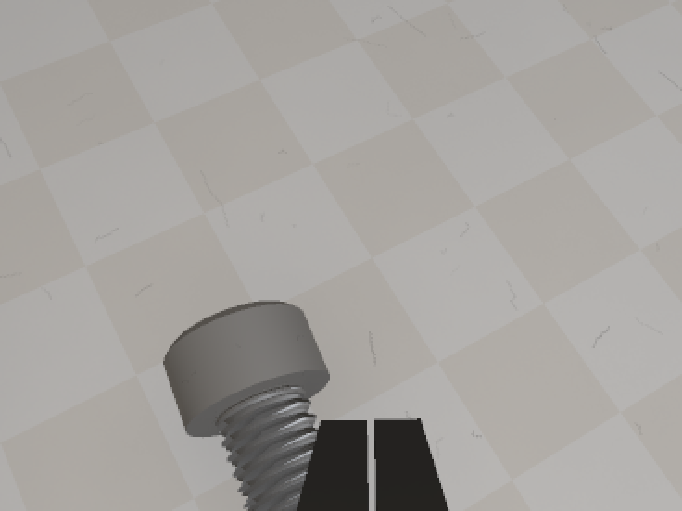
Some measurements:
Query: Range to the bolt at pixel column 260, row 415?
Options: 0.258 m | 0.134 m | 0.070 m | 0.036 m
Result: 0.134 m
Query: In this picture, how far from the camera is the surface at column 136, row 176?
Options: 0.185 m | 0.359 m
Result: 0.185 m
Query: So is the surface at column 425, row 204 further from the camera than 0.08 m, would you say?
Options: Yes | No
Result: Yes
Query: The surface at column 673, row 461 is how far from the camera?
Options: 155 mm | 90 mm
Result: 155 mm
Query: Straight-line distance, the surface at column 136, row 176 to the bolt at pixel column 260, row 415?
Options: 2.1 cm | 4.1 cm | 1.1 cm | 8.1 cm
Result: 8.1 cm
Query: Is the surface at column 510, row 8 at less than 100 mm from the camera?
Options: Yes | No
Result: No
